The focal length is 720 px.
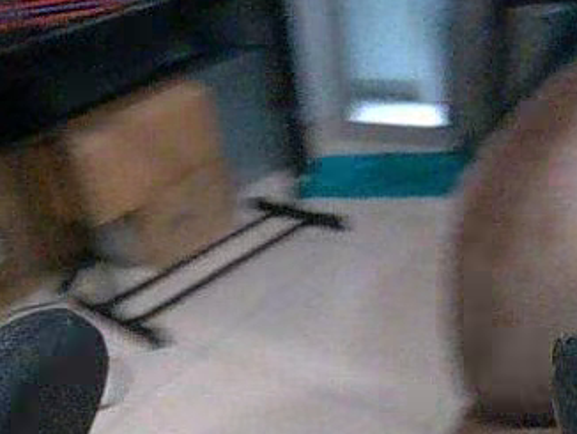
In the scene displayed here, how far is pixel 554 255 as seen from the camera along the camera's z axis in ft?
2.21

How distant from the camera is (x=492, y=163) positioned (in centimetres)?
76.6

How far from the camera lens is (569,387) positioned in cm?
10.1

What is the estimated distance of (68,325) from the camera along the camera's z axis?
97 mm

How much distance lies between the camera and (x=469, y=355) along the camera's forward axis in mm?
736

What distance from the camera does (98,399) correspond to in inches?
3.79

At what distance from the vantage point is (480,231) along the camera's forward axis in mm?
716
